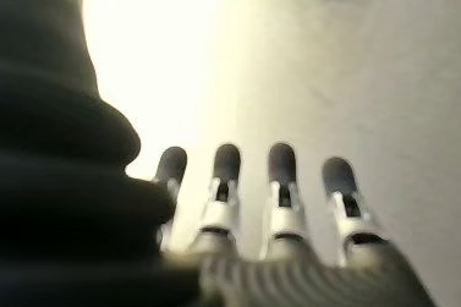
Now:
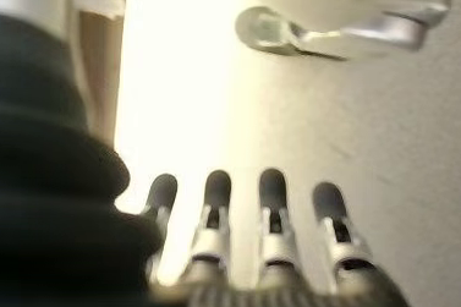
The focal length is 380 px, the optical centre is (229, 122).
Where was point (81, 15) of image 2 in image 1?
out of view
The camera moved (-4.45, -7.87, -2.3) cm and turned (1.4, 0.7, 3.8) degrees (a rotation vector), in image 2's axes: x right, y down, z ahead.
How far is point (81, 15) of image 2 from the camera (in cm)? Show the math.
In image 1: out of view, so can't triangulate
Estimated depth: about 40.4 cm
